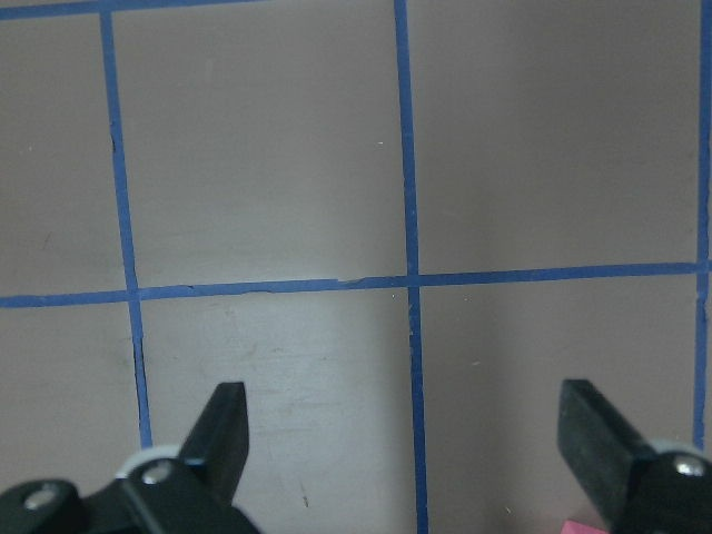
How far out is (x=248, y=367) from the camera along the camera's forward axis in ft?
1.465

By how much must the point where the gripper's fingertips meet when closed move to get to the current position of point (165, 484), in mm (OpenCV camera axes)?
(-48, 2, -63)

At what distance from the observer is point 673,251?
1.403 feet

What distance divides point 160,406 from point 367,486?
19.3 centimetres

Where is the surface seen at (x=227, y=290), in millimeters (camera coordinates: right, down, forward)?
(-116, 21, 440)

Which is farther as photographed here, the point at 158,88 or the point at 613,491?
the point at 158,88

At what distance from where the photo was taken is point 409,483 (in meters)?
0.453

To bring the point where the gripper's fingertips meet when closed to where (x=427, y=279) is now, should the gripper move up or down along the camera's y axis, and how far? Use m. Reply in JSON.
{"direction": "up", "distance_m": 0.027}

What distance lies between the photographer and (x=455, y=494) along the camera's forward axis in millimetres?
453

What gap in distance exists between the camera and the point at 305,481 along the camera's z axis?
0.456 metres

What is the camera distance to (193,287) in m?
0.441

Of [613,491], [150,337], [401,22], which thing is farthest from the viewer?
[150,337]

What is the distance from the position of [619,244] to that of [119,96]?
0.428m

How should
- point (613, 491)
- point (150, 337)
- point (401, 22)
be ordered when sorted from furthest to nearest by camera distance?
point (150, 337), point (401, 22), point (613, 491)

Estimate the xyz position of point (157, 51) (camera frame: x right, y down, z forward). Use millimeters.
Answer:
(-168, -174, 421)

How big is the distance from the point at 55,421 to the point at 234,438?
41.5 centimetres

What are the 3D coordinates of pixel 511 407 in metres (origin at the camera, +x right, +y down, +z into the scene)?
(0.125, 0.121, 0.444)

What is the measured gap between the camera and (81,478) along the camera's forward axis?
461mm

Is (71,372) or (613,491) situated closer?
(613,491)

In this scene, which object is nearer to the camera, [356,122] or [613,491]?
[613,491]

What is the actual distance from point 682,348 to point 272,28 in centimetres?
43.0

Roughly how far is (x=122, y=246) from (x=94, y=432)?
167 mm

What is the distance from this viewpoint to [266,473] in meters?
0.456

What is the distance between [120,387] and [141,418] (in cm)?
3.3

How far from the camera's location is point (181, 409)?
0.452 m

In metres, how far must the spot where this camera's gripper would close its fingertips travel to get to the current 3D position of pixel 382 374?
0.290

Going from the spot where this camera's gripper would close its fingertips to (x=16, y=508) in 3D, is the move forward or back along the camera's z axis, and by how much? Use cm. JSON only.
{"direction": "back", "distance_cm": 6.9}
